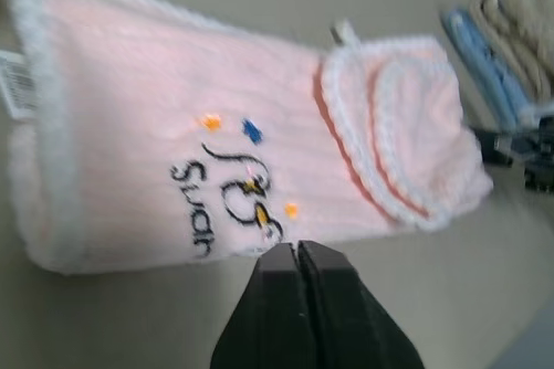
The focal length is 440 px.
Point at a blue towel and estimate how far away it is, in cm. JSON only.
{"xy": [499, 85], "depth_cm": 46.9}
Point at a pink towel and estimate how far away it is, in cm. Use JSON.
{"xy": [189, 137], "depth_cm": 16.9}
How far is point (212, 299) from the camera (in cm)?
15.9
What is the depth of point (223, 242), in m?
0.163
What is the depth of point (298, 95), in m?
0.225
